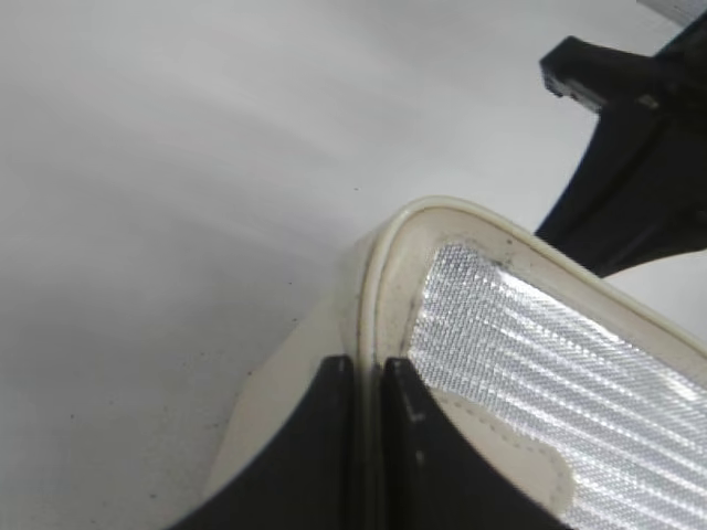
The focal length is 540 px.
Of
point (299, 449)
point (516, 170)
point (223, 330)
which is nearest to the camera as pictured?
point (299, 449)

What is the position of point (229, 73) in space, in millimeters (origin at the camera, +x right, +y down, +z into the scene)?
(-68, -94, 289)

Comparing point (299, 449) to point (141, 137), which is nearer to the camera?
point (299, 449)

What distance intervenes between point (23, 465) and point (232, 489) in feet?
0.56

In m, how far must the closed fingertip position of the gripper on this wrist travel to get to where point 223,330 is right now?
0.14

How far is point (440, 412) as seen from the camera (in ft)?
0.30

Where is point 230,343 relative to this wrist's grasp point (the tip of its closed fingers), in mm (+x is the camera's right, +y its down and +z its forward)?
(-59, 10, 123)

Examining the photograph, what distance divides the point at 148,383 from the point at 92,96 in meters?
0.14

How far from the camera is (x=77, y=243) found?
0.23 meters

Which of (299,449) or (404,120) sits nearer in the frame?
(299,449)

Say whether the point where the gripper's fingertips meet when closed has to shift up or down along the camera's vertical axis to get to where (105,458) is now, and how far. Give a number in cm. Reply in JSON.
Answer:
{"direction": "down", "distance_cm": 4.8}

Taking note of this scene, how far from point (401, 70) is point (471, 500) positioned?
308mm

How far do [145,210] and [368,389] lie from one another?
0.18 m

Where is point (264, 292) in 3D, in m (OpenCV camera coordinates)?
(-0.044, 0.020, 0.256)

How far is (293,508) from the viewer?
66 millimetres

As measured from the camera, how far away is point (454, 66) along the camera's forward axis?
14.16 inches

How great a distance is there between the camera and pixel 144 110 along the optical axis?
263 mm

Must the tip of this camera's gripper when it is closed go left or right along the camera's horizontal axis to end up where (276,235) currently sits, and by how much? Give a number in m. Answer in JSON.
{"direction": "left", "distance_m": 0.042}

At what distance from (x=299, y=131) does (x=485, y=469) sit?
0.24 meters

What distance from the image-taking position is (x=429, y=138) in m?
0.33

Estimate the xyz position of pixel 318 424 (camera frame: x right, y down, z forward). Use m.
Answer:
(-0.006, 0.028, 0.087)

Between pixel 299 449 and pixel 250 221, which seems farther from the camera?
pixel 250 221

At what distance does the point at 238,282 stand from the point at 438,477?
19.1 centimetres

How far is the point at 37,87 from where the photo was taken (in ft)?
0.81

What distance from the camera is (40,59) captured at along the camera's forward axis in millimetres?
251

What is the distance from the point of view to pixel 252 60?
0.30 metres

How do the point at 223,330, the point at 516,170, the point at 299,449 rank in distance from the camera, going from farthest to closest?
the point at 516,170
the point at 223,330
the point at 299,449
